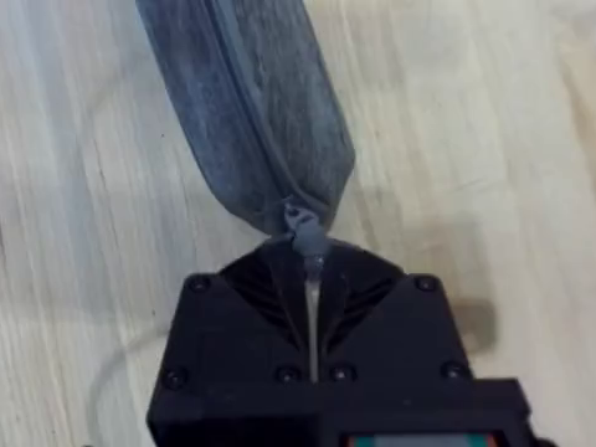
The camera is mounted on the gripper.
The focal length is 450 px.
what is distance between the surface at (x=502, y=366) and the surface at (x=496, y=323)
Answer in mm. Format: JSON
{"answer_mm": 25}
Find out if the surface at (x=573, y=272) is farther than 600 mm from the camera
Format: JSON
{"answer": false}
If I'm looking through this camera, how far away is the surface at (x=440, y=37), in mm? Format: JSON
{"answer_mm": 264}
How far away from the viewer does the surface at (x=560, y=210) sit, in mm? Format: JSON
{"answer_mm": 260}
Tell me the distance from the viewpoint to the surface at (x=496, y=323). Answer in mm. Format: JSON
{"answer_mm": 257}
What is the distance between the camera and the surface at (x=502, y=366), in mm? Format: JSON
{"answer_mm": 256}
